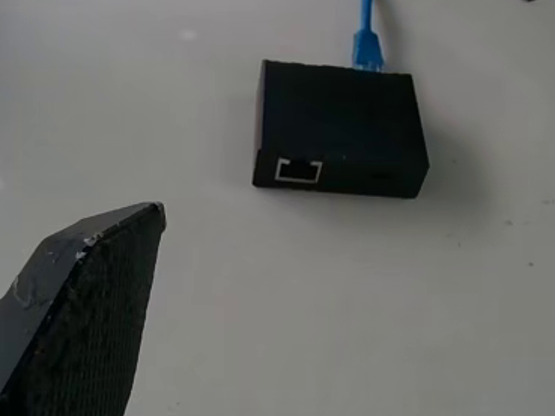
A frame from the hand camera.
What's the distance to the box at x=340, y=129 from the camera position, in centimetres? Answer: Its depth is about 20.4 cm.
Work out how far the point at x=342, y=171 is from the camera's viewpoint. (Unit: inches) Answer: The camera is 7.9 in from the point at x=342, y=171.
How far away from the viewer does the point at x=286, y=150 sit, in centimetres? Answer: 19.6 cm, roughly.
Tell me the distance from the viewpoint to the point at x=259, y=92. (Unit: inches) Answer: Roughly 8.8 in.
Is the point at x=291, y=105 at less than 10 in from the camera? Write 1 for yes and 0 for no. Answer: 1
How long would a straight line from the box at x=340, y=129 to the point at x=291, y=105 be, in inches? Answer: Around 0.8 in, point to point.
